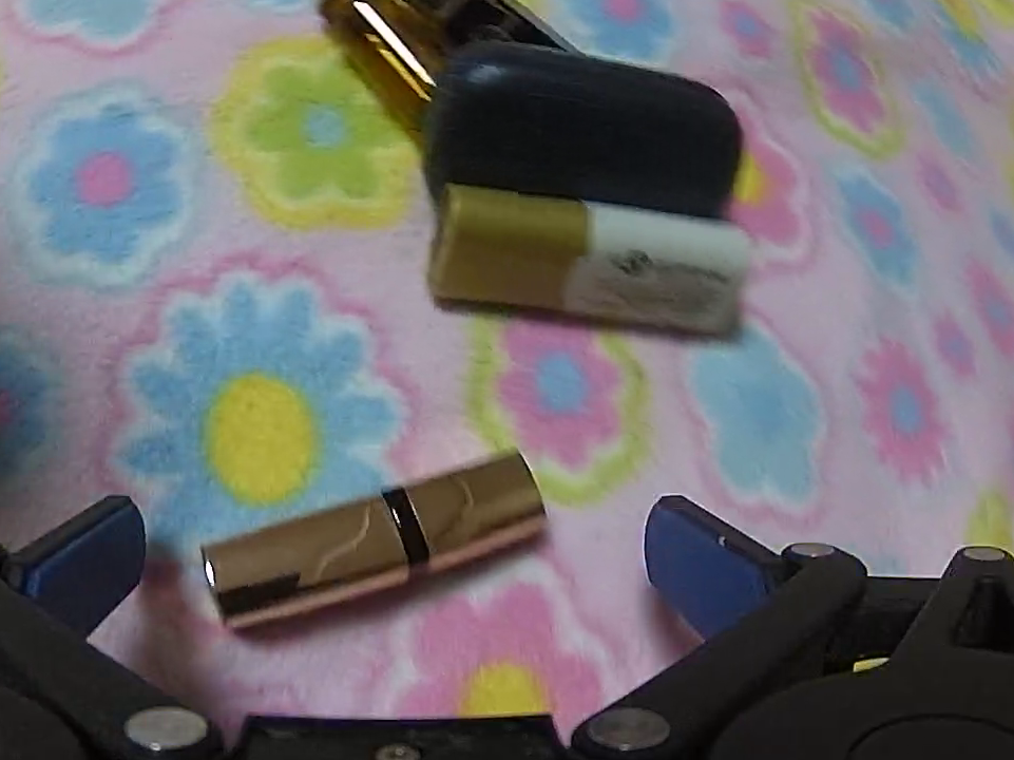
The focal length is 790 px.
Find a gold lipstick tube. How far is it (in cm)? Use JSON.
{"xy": [321, 559], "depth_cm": 14.9}
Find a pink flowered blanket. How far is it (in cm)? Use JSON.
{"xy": [110, 230], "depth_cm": 19.1}
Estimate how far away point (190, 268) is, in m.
0.19
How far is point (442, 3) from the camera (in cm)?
22.4
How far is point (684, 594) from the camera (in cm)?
12.1
